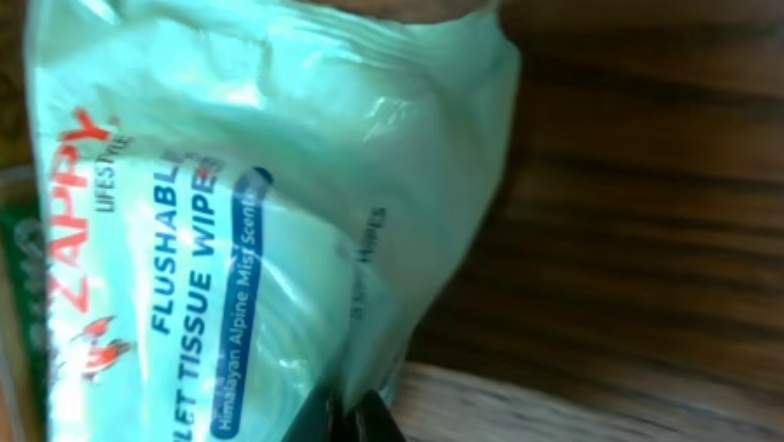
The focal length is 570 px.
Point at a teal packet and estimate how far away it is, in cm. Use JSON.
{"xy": [269, 130], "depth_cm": 8.2}
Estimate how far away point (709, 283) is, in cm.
8.3
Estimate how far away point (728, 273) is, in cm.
8.2
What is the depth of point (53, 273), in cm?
9.6
